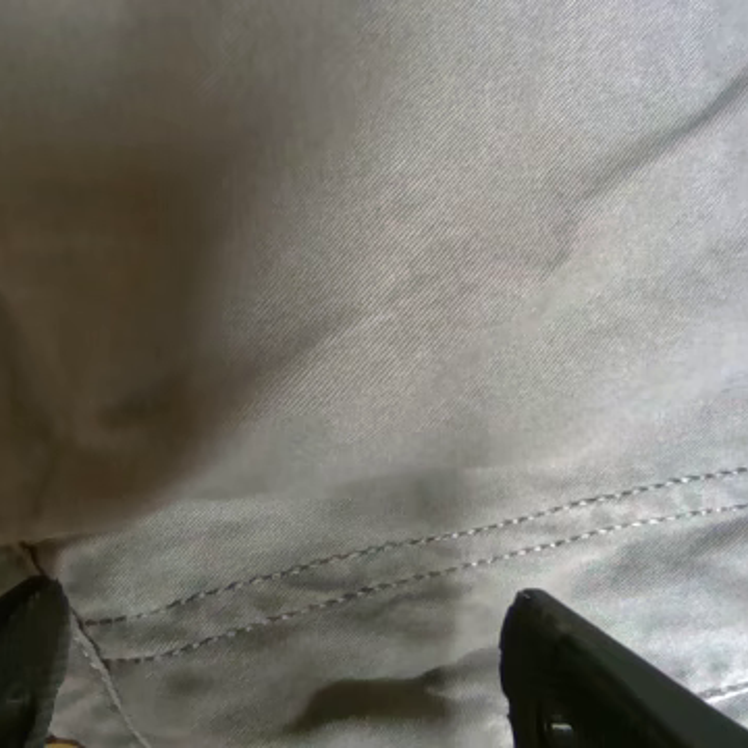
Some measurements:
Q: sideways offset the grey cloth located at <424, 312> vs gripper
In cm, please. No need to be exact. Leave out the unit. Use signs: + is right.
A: +2
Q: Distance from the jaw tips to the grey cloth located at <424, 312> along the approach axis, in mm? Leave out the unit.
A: 25
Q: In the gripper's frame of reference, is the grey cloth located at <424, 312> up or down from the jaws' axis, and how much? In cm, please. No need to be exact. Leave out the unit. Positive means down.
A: -4
